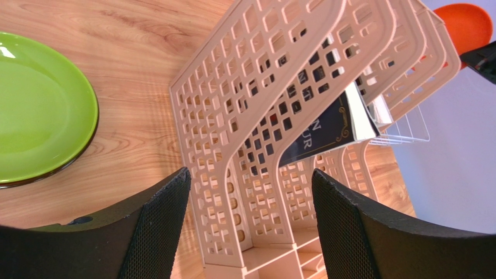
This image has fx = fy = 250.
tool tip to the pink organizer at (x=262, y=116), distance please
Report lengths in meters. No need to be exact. Estimated at 0.08 meters.
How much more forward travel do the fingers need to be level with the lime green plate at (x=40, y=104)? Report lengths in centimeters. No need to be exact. Around 11 centimeters forward.
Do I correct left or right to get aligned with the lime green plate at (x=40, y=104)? The lime green plate at (x=40, y=104)? left.
